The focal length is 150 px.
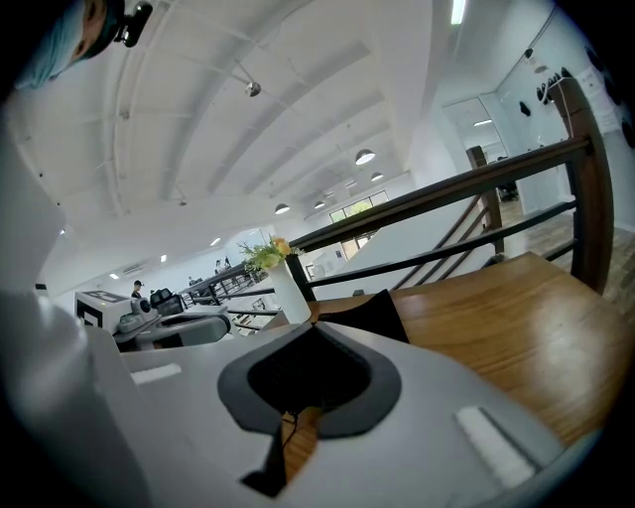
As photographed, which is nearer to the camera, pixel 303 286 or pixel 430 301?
pixel 430 301

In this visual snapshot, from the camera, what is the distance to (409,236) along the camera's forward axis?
1.705 metres

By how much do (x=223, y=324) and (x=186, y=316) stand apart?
0.268 feet

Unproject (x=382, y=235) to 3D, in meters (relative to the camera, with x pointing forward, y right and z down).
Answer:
(1.880, 0.905, -0.189)

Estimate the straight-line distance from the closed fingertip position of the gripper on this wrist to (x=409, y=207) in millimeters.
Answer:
522

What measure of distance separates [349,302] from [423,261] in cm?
32.0

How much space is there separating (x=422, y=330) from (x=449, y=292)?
0.165 meters

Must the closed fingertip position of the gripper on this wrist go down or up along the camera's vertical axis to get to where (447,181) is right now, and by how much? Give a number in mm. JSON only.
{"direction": "up", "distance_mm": 279}

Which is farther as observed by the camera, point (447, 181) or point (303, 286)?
point (303, 286)

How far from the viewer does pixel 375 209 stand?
51.1cm

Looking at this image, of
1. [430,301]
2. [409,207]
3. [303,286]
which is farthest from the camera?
[303,286]

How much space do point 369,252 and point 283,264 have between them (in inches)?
65.46

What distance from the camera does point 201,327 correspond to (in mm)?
122

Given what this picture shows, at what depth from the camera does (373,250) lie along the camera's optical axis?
6.329 feet

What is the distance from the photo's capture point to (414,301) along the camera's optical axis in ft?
1.245

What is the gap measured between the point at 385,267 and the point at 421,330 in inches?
12.57

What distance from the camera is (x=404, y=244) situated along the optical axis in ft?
5.685

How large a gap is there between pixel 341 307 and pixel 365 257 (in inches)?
61.20

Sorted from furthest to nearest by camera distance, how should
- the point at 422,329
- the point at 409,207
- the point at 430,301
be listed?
the point at 409,207
the point at 430,301
the point at 422,329

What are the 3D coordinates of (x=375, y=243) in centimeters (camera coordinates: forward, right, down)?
(192.3, 82.3, -8.5)

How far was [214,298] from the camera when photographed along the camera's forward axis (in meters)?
1.593

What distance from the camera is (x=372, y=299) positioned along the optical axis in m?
0.441

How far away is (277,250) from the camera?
490 mm

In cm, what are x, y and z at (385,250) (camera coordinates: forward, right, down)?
(184.4, 92.9, 0.8)

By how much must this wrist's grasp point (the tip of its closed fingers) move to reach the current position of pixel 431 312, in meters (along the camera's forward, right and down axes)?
(0.201, 0.303, 0.104)

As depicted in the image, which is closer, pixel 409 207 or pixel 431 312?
pixel 431 312
